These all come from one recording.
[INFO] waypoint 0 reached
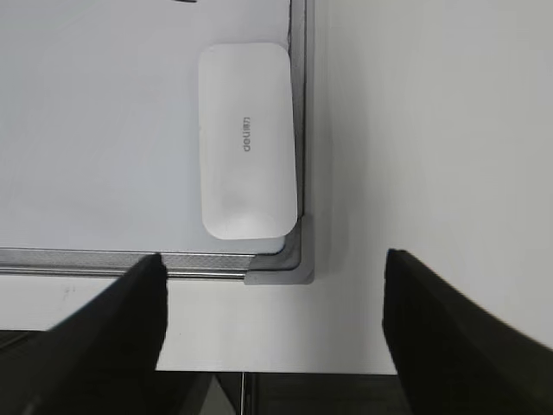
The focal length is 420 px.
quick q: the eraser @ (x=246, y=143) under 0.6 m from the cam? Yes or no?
yes
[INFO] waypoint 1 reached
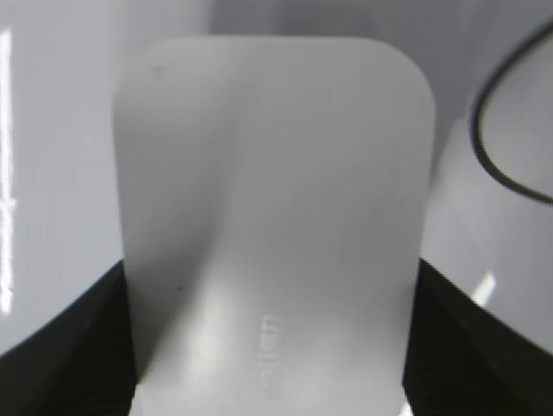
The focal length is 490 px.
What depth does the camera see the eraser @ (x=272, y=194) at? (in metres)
0.095
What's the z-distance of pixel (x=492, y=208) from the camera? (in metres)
0.173
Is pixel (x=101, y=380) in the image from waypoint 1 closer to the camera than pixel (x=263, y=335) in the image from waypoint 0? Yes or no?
yes
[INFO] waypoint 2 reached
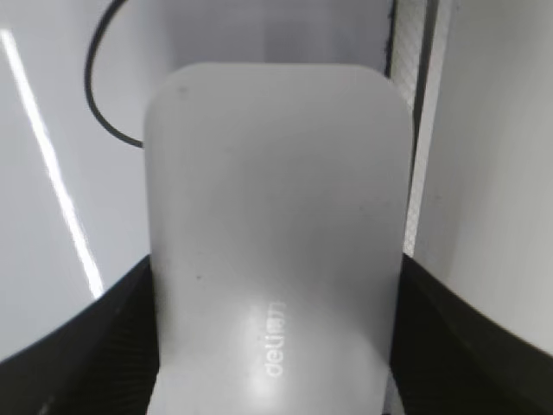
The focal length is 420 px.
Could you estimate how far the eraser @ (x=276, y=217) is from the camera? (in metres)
0.099
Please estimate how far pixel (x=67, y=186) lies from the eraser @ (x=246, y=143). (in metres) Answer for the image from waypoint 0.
0.129
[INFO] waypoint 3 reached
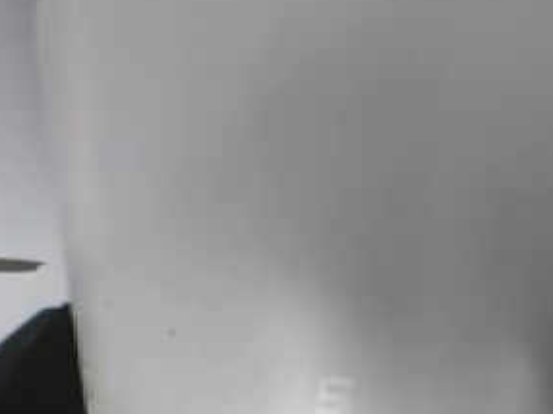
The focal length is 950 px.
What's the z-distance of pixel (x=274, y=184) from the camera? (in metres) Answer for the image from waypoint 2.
0.097
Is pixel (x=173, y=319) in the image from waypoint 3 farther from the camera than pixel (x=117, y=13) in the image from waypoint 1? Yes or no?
no
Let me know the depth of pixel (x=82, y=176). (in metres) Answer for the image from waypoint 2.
0.186
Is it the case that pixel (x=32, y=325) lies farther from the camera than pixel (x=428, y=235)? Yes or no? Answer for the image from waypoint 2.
yes
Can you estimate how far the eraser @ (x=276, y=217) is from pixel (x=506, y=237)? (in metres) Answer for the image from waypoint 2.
0.147
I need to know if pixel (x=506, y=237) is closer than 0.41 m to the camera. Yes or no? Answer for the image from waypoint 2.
yes
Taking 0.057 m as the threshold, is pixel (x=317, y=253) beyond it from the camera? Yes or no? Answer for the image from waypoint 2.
yes
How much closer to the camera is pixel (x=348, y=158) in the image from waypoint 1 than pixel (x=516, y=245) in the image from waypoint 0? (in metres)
0.209
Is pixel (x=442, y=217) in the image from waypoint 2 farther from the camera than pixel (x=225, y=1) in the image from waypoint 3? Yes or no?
yes
